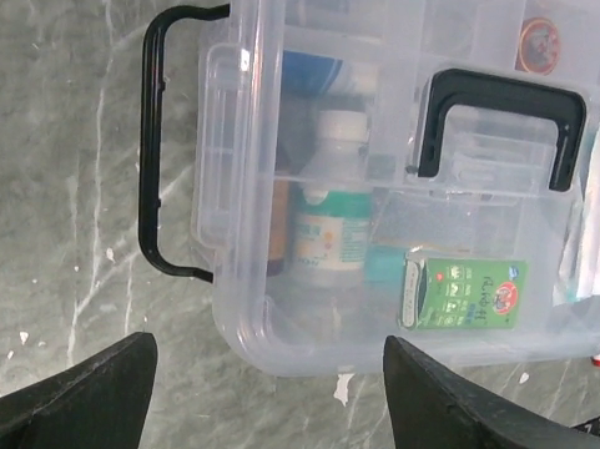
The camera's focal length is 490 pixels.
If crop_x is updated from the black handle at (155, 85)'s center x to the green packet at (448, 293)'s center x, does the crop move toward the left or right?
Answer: right
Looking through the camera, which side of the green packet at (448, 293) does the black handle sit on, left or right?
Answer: left
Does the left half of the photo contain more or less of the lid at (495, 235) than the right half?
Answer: less
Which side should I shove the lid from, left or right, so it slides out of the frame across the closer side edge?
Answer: left
